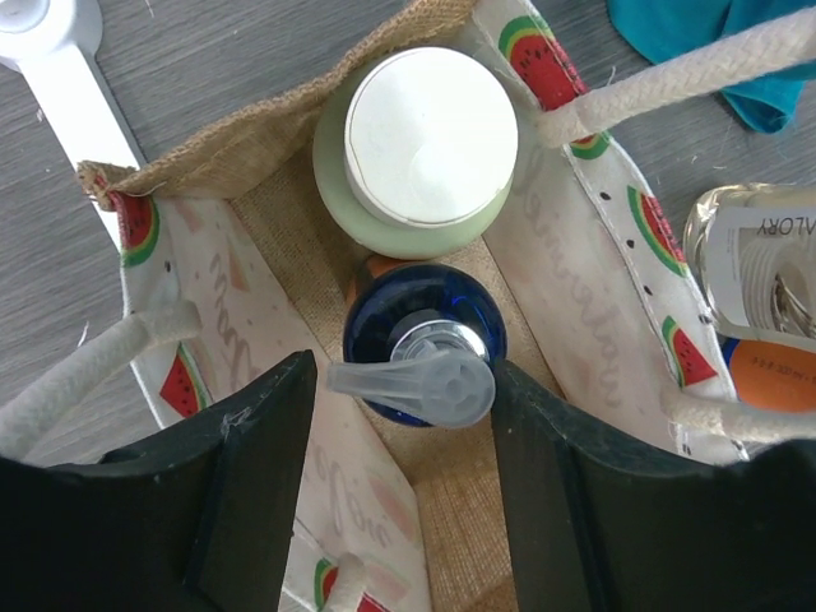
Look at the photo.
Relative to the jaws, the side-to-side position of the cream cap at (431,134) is 0.008 metres right.
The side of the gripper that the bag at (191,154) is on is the left.
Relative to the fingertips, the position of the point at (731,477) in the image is lower.
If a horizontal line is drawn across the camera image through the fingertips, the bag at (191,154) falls above it.
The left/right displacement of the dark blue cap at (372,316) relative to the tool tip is 0.009 metres left.
